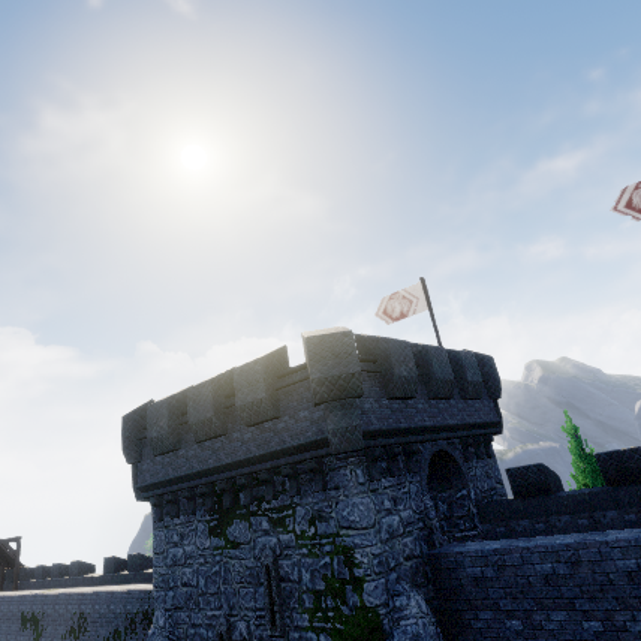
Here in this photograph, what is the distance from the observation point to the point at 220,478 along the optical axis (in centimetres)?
1614

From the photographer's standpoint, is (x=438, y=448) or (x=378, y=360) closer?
(x=378, y=360)

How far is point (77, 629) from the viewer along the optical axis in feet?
87.0

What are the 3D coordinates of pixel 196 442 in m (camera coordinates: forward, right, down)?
(16.71, -4.14, 4.02)

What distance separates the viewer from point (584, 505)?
15337mm

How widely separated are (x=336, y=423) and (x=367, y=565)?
3.48m

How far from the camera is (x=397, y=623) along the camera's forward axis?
12634 mm

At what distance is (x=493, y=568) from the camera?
13412 mm

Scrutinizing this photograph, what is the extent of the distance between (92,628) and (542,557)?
22967mm

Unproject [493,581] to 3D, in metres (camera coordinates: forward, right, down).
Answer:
(13.38, 4.50, 6.71)

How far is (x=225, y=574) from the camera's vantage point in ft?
52.6

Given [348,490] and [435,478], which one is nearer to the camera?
[348,490]

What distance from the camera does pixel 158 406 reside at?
1807 cm

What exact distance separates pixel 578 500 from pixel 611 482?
1178 millimetres

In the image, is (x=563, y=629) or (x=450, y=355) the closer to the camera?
(x=563, y=629)

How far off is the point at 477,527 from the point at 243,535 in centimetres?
793

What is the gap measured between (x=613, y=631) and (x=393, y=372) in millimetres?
7587

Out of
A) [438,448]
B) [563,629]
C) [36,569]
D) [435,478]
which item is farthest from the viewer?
[36,569]

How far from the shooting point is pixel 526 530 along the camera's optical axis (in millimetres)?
16382

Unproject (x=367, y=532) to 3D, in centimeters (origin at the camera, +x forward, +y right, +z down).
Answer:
(1316, 122, 540)

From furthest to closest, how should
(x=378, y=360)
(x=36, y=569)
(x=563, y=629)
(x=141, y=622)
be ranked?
(x=36, y=569) → (x=141, y=622) → (x=378, y=360) → (x=563, y=629)

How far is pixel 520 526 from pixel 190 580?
11.0 metres

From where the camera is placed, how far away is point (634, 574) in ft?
37.4
